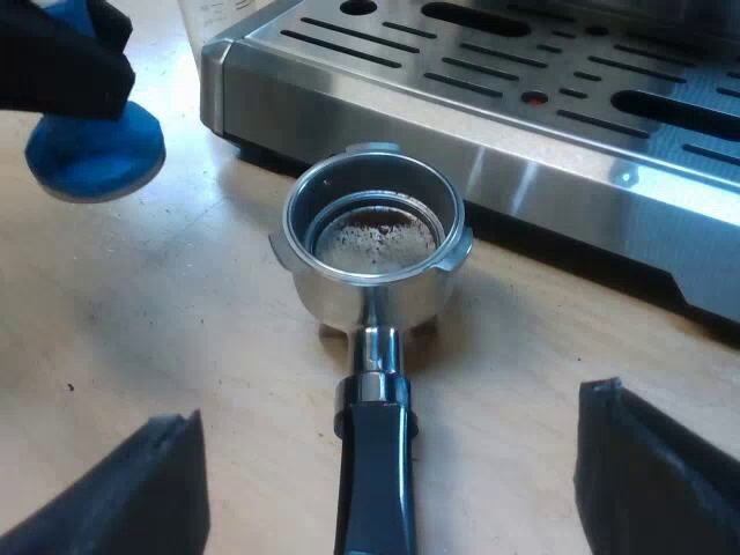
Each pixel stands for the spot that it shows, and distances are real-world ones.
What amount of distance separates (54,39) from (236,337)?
121mm

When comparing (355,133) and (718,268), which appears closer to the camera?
(718,268)

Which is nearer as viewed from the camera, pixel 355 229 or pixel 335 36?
pixel 355 229

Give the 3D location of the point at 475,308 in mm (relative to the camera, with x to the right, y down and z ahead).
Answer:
(38, 7, 285)

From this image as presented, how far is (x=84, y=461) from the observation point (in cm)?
24.2

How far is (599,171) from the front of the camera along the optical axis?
25.9 centimetres

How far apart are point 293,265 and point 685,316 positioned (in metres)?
0.157

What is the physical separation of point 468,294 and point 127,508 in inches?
8.66

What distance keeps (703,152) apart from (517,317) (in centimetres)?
9.0

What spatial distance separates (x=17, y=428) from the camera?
25.2 cm

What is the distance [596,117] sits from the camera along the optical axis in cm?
27.7

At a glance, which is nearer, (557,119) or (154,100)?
(557,119)

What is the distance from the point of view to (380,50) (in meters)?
0.321

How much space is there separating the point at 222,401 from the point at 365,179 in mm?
96

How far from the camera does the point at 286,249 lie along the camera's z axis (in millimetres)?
222

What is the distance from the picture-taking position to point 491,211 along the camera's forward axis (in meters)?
0.288

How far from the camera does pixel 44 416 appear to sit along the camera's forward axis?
25.5 cm

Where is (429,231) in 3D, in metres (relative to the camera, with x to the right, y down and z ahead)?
(0.017, -0.021, 0.249)

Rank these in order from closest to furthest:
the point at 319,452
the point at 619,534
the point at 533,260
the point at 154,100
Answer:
the point at 619,534 < the point at 319,452 < the point at 533,260 < the point at 154,100

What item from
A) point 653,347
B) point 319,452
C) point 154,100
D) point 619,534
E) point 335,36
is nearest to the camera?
point 619,534

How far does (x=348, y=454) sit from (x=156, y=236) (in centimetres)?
16.8

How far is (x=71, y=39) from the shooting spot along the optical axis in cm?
22.3

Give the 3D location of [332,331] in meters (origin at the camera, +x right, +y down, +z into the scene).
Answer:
(-0.019, 0.016, 0.279)
